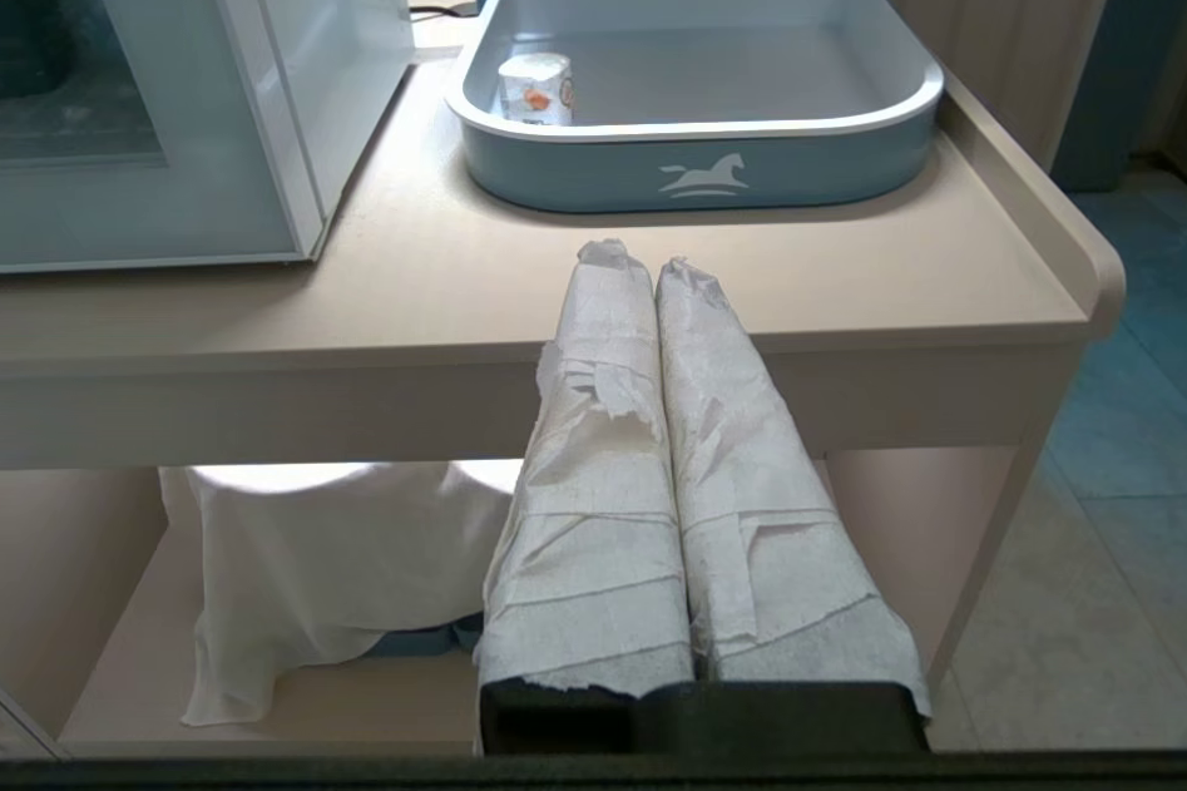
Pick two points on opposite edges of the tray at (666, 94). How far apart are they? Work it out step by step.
Physical size ≈ 33.1 cm
Edge pixels: (449, 105), (943, 81)
Apparent size = √((943 − 449)² + (105 − 81)²) = 495 px
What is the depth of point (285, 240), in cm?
48.4
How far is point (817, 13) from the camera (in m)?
0.780
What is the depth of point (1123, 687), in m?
1.198
